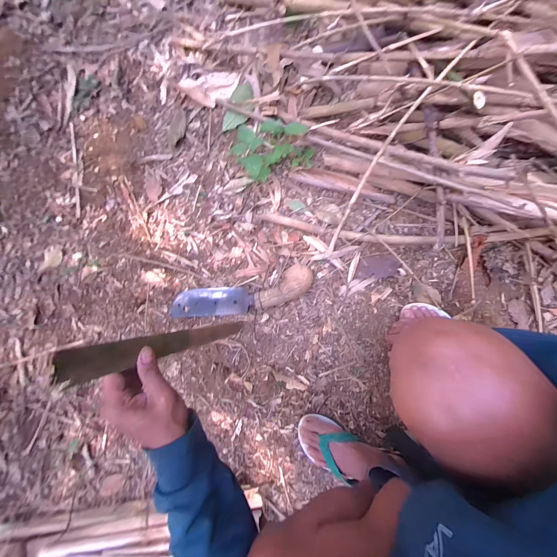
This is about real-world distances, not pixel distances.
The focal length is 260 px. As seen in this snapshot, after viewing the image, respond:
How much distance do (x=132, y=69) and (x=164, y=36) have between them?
143 millimetres

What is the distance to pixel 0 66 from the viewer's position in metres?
0.809

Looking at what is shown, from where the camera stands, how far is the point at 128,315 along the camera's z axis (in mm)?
728

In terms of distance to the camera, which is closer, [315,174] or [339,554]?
[339,554]

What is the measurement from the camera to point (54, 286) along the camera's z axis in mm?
762

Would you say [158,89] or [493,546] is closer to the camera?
[493,546]

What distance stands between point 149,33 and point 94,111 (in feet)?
0.962

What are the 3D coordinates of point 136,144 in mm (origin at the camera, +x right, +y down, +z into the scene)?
(-415, -389, 770)

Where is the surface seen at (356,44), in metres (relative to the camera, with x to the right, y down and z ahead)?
(0.202, -0.607, 0.684)

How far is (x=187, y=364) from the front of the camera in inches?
26.93

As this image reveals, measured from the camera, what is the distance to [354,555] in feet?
0.884

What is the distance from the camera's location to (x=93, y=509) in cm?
66.1

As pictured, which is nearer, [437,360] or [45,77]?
[437,360]

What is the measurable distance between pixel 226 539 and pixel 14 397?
81.3cm

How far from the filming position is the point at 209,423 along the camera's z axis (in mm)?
655

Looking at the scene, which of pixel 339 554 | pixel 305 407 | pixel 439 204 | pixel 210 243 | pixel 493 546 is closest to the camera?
pixel 493 546

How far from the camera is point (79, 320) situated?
2.409 ft

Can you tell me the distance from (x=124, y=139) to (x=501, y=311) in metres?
1.079

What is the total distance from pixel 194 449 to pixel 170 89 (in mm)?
927

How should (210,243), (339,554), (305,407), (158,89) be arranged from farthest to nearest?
(158,89)
(210,243)
(305,407)
(339,554)

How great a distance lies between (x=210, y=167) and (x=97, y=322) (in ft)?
1.756

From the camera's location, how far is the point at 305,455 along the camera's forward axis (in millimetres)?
609

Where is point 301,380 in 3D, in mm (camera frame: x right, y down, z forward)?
(57, 250, 645)
